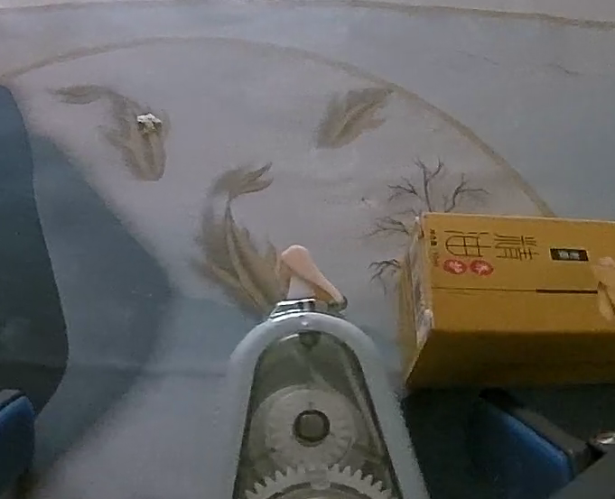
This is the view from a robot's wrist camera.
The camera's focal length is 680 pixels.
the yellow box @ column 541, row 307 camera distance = 14 cm
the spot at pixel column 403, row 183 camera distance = 19 cm
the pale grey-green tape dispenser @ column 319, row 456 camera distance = 14 cm
